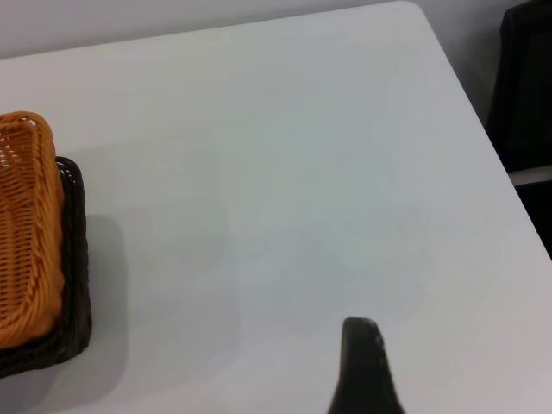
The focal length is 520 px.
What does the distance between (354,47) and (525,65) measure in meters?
0.33

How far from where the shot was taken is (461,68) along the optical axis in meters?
0.90

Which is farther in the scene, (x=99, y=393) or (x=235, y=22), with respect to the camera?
(x=235, y=22)

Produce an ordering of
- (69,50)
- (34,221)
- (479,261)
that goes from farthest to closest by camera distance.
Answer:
1. (69,50)
2. (479,261)
3. (34,221)

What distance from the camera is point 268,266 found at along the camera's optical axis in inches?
20.64

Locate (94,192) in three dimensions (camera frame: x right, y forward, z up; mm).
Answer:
(-198, 590, 21)

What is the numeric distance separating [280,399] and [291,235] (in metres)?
0.16

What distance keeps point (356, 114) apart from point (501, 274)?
0.25 meters

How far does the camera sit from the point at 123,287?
0.52 m

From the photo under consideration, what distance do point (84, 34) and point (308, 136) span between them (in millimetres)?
362

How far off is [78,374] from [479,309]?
370 millimetres

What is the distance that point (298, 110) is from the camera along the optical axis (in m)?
0.64

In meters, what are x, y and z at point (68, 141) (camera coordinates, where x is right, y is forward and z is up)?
(-0.243, 0.634, 0.085)

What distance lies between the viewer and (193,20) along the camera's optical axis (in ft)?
2.44

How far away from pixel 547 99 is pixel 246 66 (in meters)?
0.55

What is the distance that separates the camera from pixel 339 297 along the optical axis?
502 millimetres

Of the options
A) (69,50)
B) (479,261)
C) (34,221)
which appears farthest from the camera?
(69,50)

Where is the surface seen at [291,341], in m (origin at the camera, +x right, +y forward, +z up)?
(0.019, 0.481, -0.119)

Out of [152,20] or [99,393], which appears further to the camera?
[152,20]

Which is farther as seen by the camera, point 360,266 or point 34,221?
point 360,266

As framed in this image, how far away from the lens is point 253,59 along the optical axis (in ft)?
2.27

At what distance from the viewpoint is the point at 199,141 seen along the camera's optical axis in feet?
2.04

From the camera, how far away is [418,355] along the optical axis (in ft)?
1.53
